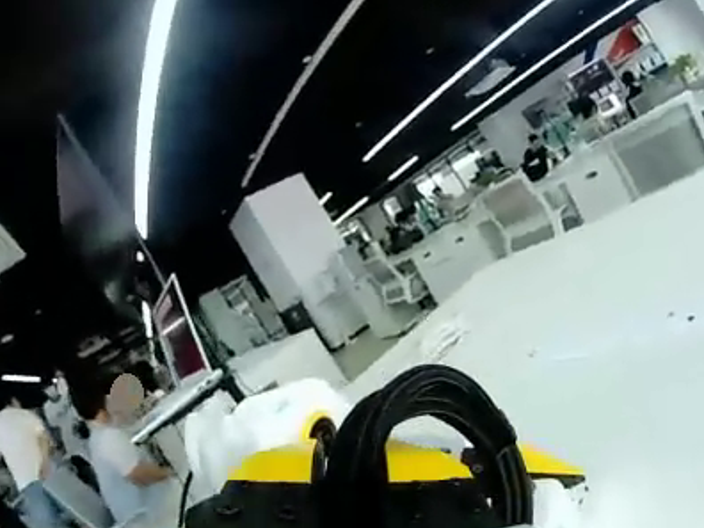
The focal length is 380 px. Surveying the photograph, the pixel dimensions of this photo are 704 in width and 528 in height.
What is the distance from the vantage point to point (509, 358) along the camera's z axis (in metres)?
0.391

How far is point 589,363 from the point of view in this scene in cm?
27.7

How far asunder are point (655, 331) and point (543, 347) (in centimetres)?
13.6

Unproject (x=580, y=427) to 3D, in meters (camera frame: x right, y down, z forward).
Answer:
(0.165, 0.116, 0.215)

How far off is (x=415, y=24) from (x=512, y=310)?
11.685 feet

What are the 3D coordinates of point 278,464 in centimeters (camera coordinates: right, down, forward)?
(-2.0, 5.4, 9.0)

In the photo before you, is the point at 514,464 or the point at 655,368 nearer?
the point at 514,464

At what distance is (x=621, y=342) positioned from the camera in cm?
26.9

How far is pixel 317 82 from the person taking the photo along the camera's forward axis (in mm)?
3461

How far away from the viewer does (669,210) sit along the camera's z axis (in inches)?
16.71

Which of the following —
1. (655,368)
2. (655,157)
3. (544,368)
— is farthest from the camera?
(655,157)

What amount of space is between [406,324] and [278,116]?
2.591 metres

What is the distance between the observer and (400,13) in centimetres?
285.6

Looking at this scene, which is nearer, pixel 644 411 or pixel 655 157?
pixel 644 411

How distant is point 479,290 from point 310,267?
4364 mm

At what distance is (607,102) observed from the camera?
3.693m

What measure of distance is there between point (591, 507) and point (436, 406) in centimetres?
14.1

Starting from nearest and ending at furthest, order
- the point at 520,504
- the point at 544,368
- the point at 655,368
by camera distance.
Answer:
the point at 520,504 → the point at 655,368 → the point at 544,368

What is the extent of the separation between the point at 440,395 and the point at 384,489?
45 mm

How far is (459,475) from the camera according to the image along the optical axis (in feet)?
0.268

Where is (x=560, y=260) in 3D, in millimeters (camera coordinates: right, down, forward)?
(362, -9, 582)

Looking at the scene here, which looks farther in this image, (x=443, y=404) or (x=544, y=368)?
(x=544, y=368)

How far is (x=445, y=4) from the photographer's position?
2920 mm
